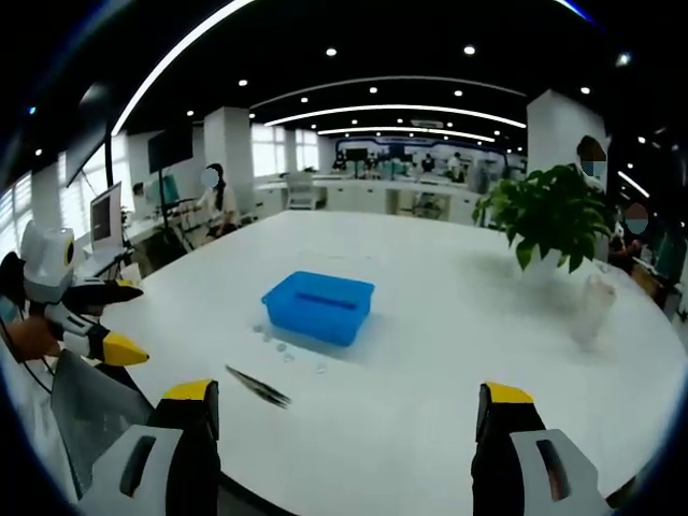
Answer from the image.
Operator: Which is at a greater distance from the camera, point column 156, row 242 or point column 425, row 275?
Robot: point column 156, row 242
Operator: What depth does the camera see point column 353, row 288 at?
Robot: about 0.41 m
Operator: Report the point-to-point distance between point column 425, row 275 and point column 392, row 127.
Robot: about 5.58 m
Operator: If I drew a straight line from point column 353, row 288 to point column 458, row 143, how long would it be?
Robot: about 5.74 m
Operator: What's the range from the camera to point column 392, row 127?
Robot: about 4.64 m
Operator: From where this photo was taken, how far away is point column 458, row 143?
Robot: about 4.33 m
Operator: What's the depth to point column 189, row 190?
Robot: about 3.53 m
Operator: Let me check the distance from point column 156, row 242 to point column 319, row 326.
Robot: about 2.66 m
